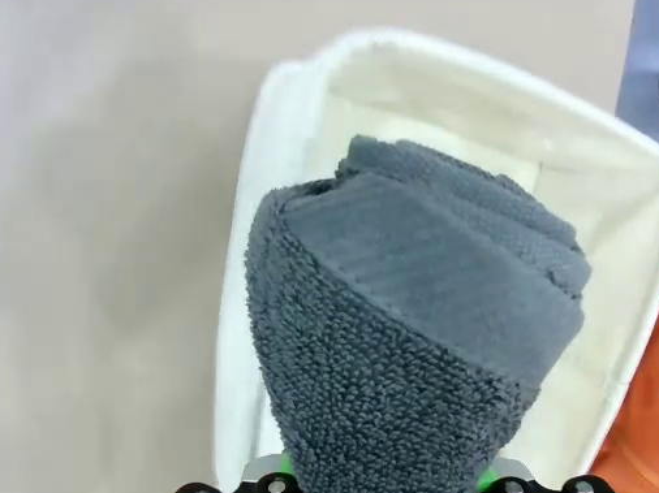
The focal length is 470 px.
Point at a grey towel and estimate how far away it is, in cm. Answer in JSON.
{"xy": [416, 285], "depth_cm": 8.3}
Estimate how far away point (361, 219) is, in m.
0.085
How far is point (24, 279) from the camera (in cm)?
24.1
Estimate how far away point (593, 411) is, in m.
0.288
